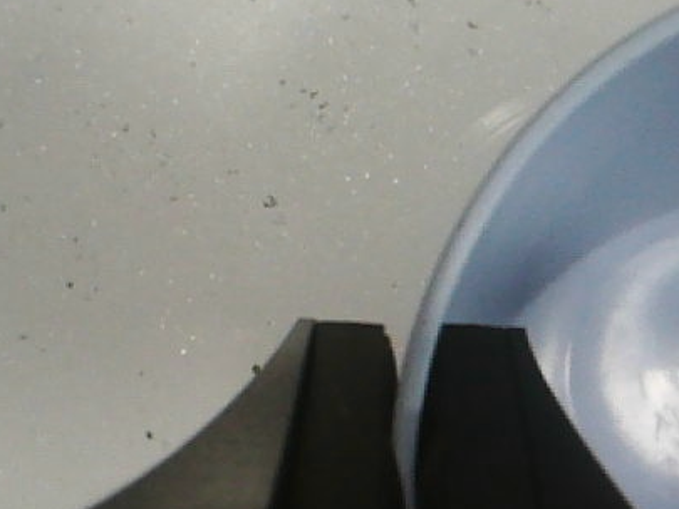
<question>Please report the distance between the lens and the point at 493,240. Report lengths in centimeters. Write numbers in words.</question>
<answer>thirteen centimetres</answer>
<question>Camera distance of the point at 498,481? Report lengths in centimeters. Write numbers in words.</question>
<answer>eight centimetres</answer>
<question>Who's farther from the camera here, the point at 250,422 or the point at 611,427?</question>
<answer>the point at 611,427</answer>
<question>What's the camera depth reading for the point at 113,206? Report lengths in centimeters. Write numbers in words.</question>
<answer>seventeen centimetres</answer>
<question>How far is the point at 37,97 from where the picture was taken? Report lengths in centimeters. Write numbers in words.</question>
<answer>seventeen centimetres</answer>
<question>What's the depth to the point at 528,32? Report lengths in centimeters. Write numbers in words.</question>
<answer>sixteen centimetres</answer>
